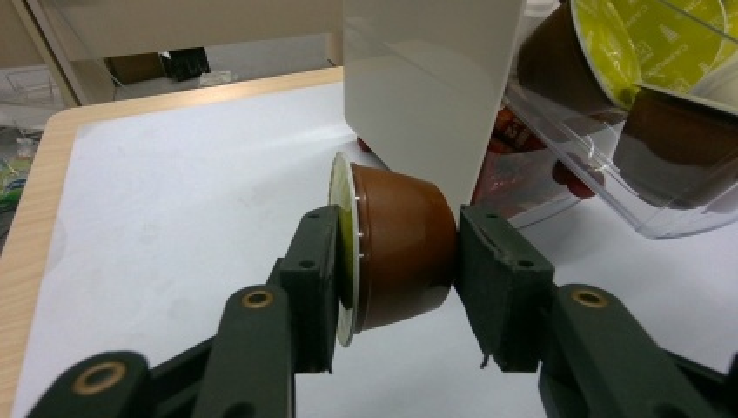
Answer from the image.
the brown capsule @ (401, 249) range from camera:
3.5 in.
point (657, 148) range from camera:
4.8 in.
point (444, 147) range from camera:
8.1 in.
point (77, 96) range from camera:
53.9 in.
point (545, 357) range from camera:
2.9 in.
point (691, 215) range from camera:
4.7 in.
